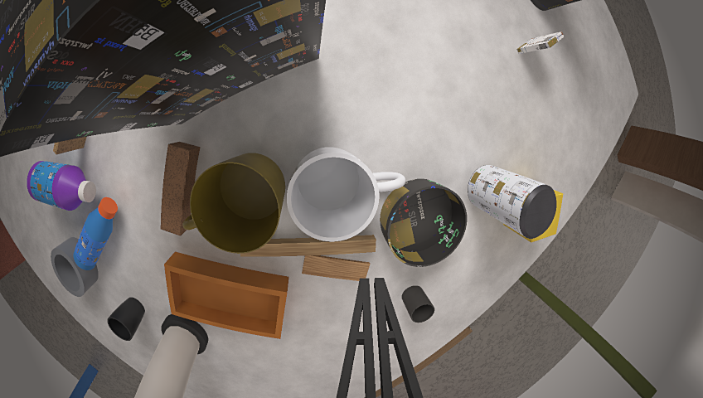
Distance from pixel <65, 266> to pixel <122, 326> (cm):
17
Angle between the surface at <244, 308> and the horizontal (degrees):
0
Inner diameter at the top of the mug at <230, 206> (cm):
9
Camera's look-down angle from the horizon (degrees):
71
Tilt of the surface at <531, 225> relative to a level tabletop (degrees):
0
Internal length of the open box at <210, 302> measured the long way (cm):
16
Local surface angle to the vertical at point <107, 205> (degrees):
1
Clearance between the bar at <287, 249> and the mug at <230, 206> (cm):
3
